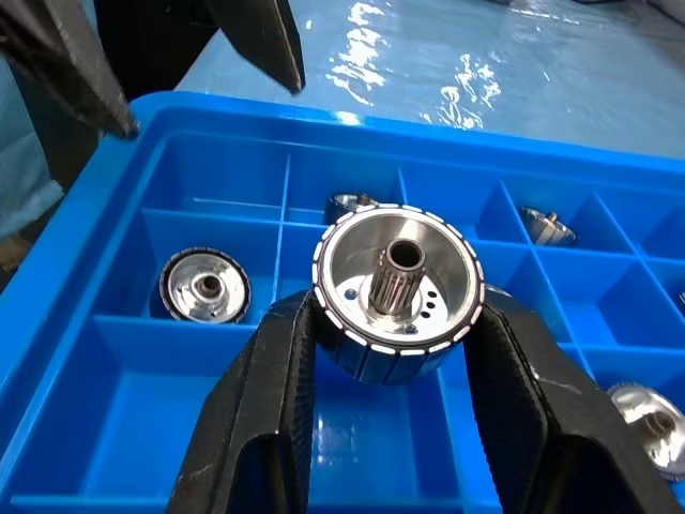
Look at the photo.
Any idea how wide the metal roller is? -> 0.034 m.
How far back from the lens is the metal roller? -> 0.083 m.
